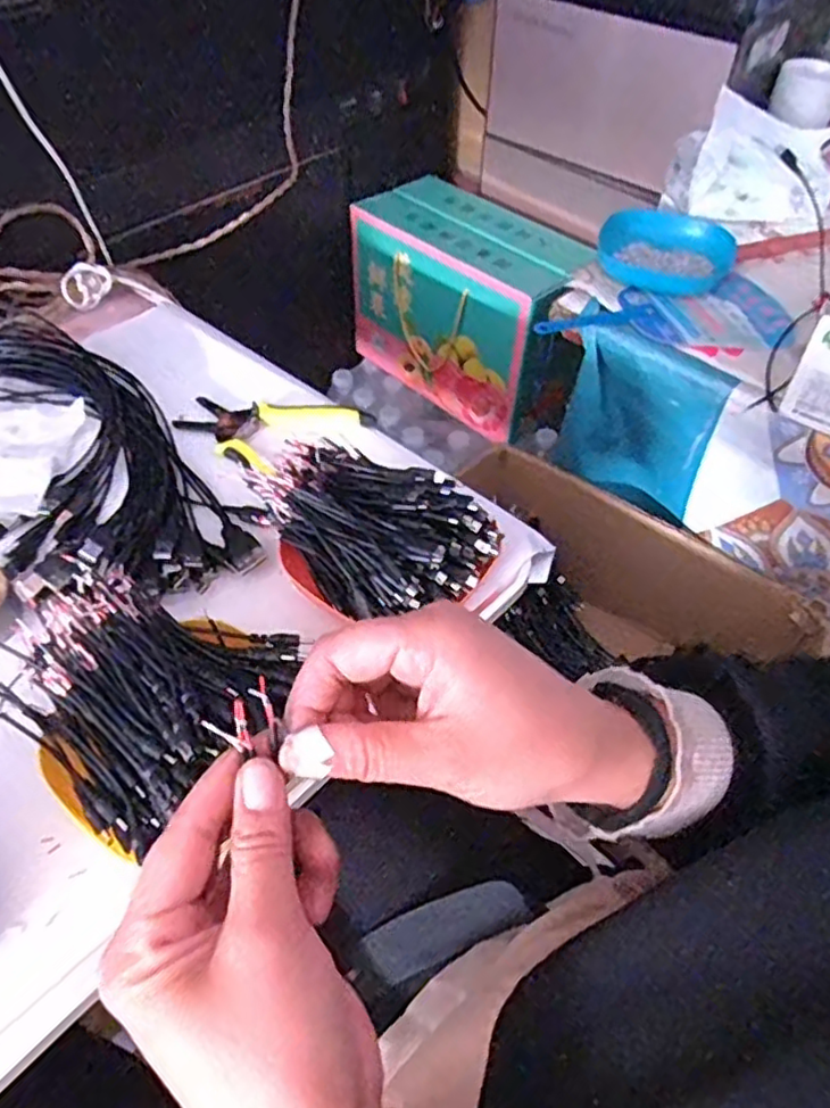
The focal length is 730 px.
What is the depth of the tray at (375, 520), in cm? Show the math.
Opposite edges: (277, 530), (500, 532)
Physical size ≈ 15.4 cm
Apparent size = sqrt((500 - 277)^2 + (532 - 530)^2) = 223 px
Distance = focal length * physical size / apparent size = 730 * 15.4 / 223 = 50.4 cm
